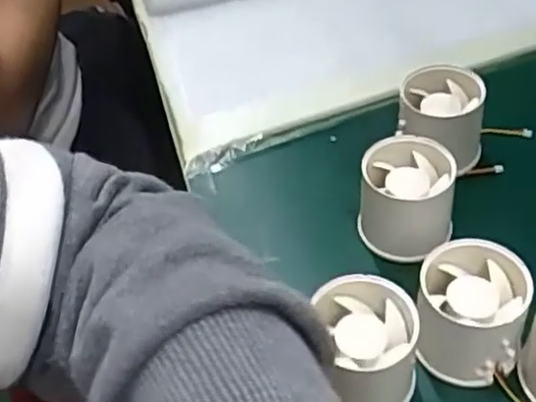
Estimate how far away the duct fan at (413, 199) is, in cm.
39.9
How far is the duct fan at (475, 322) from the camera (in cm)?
34.3
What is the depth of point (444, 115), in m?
0.42
